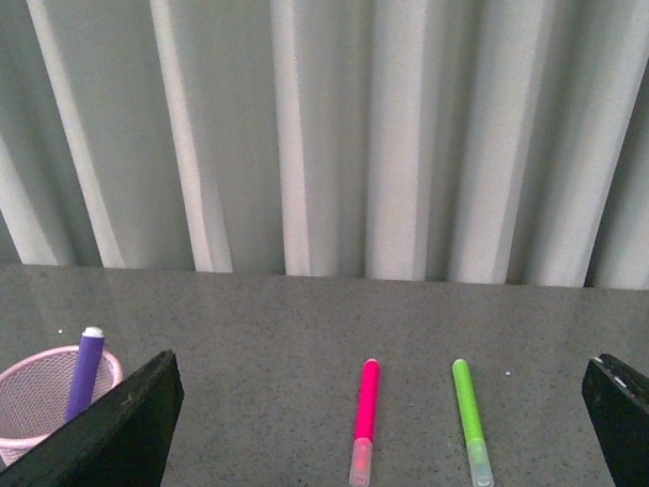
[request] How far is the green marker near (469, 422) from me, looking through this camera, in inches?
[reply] 16
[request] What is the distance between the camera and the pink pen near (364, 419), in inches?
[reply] 16
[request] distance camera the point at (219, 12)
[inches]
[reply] 21
